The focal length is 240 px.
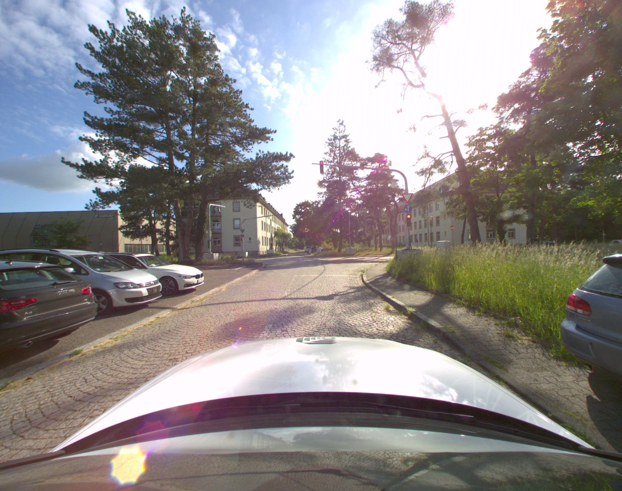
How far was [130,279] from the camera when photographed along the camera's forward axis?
6.27 metres

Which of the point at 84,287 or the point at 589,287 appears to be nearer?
the point at 589,287

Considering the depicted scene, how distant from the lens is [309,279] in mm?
11410

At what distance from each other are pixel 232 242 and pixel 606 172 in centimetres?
4887

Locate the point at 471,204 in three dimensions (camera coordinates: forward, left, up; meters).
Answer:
(18.73, -12.46, 3.12)

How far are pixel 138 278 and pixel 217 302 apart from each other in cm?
220

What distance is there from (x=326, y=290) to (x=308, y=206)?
52.2 metres

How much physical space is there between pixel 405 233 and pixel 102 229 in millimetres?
75560

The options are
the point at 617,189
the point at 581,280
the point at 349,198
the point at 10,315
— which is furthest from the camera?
the point at 349,198

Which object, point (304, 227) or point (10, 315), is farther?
point (304, 227)

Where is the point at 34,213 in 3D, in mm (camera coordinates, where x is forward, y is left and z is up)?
(49624, 56138, 6429)

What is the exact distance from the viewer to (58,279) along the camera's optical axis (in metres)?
4.08

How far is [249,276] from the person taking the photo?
14.5 m

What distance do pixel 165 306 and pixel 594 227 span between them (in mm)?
95829

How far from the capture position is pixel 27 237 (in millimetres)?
49622

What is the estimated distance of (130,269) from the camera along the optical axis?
23.4ft

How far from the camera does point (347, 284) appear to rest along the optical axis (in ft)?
32.4

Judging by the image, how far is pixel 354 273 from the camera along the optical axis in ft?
46.8

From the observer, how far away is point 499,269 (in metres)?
5.79

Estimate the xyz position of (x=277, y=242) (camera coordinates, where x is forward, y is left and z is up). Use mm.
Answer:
(68780, 9426, 921)

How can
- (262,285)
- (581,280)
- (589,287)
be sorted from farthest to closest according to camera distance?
(262,285), (581,280), (589,287)

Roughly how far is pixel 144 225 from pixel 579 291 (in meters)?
51.0

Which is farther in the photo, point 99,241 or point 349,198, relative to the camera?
point 99,241
